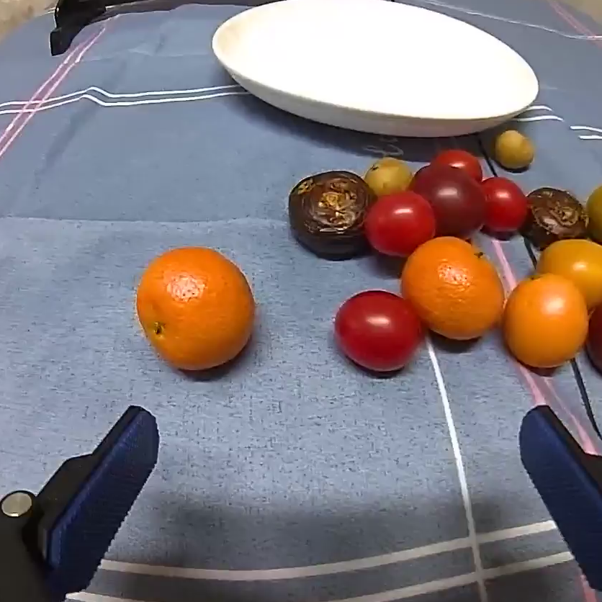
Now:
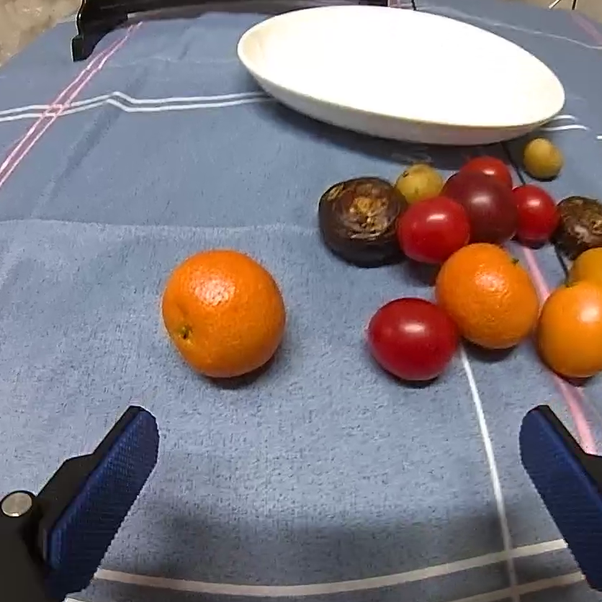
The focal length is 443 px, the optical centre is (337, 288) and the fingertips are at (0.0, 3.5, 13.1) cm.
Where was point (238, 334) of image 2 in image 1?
[208, 329]
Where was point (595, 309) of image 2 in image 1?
[560, 301]
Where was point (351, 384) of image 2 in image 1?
[319, 375]
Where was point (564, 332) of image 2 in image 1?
[530, 323]
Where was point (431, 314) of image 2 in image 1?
[396, 306]
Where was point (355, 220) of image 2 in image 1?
[323, 214]
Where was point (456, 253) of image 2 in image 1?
[422, 246]
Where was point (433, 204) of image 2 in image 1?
[400, 198]
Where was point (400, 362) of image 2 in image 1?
[365, 353]
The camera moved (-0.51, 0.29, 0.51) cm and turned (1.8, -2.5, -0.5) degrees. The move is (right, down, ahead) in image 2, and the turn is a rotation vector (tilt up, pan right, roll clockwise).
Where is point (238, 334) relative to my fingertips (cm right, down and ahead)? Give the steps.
Match in image 1: (208, 329)
Lens distortion: too large to triangulate
Estimated depth ~ 14.0 cm
Right of the camera = (x - centre x) * depth / focal length = (238 - 337) * 14.0 / 443 = -3.1 cm
Down from the camera = (y - centre y) * depth / focal length = (334 - 288) * 14.0 / 443 = 1.5 cm
Offset = (right, down, depth) - fingertips = (-3.1, 1.5, 14.0) - (0.0, 3.5, 13.1) = (-3.1, -2.0, 0.9) cm
Would closing now pinch that exact spot? maybe
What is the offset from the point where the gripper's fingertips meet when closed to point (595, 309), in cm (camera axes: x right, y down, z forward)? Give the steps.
Match in image 1: (560, 301)
Lens distortion: too large to triangulate
Estimated depth ~ 15.3 cm
Right of the camera ~ 10.1 cm
Down from the camera ~ 0.8 cm
Offset = (right, down, depth) - fingertips = (10.1, 0.8, 15.3) - (0.0, 3.5, 13.1) = (10.1, -2.7, 2.2) cm
Would closing now pinch that exact spot? no
